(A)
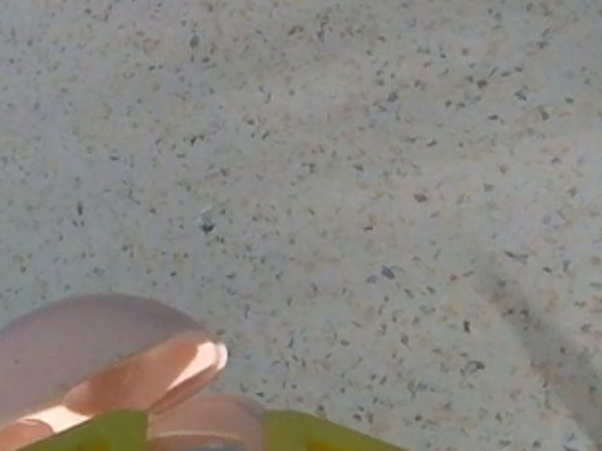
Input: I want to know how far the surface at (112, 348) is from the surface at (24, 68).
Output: Around 27.7 cm.
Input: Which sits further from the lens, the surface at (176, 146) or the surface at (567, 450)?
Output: The surface at (176, 146).
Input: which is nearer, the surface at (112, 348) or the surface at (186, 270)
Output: The surface at (112, 348).
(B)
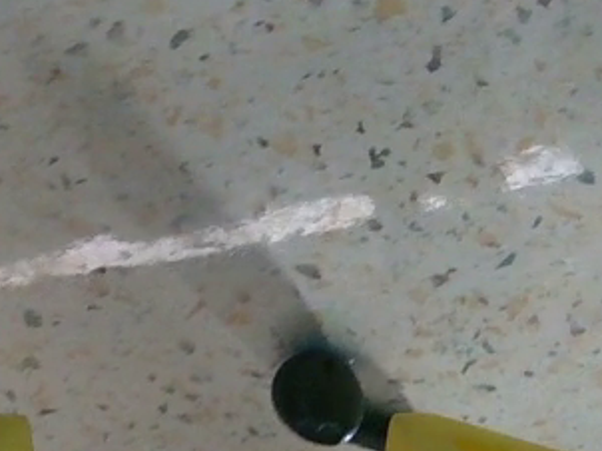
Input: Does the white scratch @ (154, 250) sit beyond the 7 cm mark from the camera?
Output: Yes.
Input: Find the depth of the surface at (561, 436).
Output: Around 14.7 cm.
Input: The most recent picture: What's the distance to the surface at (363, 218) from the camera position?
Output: Around 12.5 cm.
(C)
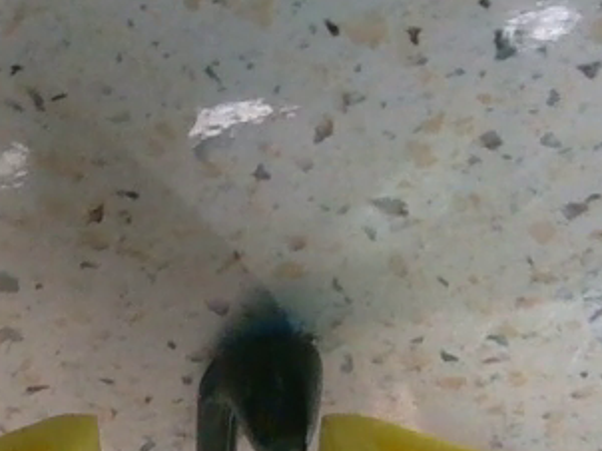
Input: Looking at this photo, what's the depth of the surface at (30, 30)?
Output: Around 7.6 cm.
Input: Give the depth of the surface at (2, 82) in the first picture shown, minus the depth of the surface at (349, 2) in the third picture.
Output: 27.2 cm.
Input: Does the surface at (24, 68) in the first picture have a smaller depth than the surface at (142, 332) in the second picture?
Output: No.
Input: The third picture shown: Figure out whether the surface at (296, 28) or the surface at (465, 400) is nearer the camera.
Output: The surface at (296, 28).
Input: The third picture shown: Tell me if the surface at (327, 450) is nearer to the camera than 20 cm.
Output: Yes.
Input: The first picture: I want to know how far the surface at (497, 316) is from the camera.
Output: Around 24.7 cm.
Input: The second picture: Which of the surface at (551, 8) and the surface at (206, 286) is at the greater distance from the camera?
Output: The surface at (206, 286).
